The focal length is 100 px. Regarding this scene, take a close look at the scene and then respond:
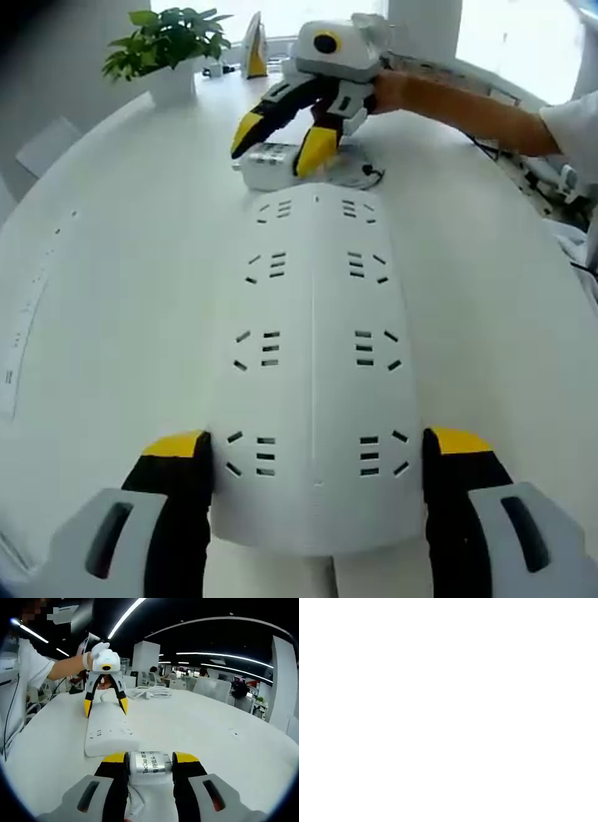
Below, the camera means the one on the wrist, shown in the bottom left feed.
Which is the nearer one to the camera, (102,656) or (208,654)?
(102,656)

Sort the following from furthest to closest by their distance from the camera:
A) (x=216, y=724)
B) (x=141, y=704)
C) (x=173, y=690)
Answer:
(x=173, y=690) > (x=141, y=704) > (x=216, y=724)

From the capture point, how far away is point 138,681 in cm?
468.5

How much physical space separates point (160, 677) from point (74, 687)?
2.814 m

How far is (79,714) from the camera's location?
26.3cm

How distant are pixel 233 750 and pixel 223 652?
16.020ft

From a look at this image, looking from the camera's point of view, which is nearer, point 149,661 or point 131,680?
point 131,680

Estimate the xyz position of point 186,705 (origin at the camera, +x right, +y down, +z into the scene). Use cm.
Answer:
(17.6, -1.9, 46.2)

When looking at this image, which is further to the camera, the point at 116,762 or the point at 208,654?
the point at 208,654

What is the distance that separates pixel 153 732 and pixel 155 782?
137 millimetres

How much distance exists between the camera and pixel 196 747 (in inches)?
7.01

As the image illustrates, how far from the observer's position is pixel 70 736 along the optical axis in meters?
0.162

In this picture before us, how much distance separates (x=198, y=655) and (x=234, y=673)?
2041 millimetres

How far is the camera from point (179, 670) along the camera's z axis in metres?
4.955

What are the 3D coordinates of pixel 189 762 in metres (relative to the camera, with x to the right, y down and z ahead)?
(0.036, 0.049, 0.080)

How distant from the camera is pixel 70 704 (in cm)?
32.4

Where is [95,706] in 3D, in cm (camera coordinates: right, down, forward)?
(-15.4, -1.0, 26.2)

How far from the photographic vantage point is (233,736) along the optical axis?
21.7cm

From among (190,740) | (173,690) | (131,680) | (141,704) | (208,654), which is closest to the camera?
(190,740)

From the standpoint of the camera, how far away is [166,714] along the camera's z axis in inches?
13.22

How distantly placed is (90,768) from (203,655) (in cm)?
543.5

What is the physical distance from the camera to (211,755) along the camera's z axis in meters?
0.155

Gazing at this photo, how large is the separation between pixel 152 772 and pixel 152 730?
0.144m
